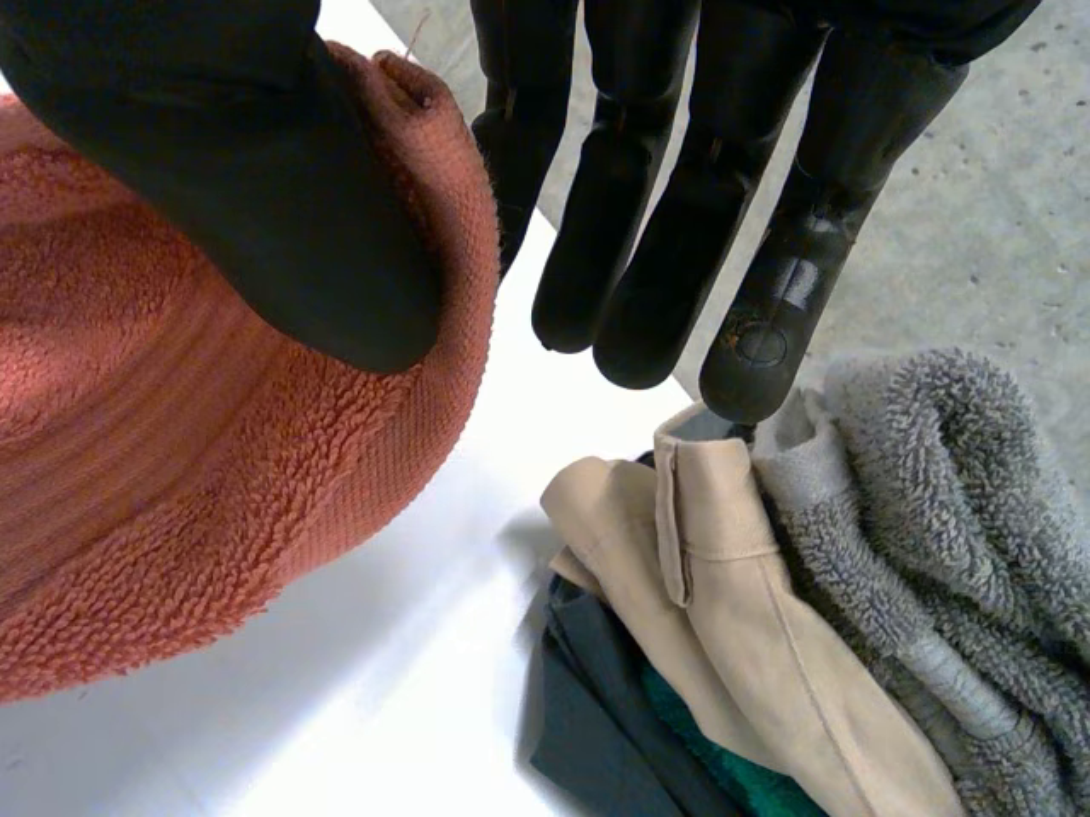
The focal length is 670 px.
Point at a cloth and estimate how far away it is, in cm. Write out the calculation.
Pixel: (607, 749)
Opposite edges: (535, 765), (645, 696)
Apparent size = sqrt((645 - 535)^2 + (765 - 696)^2) = 130 px
Actual size ≈ 4.6 cm
Distance = focal length * actual size / apparent size = 670 * 4.6 / 130 = 23.7 cm
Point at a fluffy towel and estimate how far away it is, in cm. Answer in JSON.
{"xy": [932, 523], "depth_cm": 18.1}
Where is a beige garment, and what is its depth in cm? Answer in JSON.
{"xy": [774, 688], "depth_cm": 20.4}
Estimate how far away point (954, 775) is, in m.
0.20
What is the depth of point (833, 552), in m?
0.20
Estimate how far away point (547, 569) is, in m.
0.32
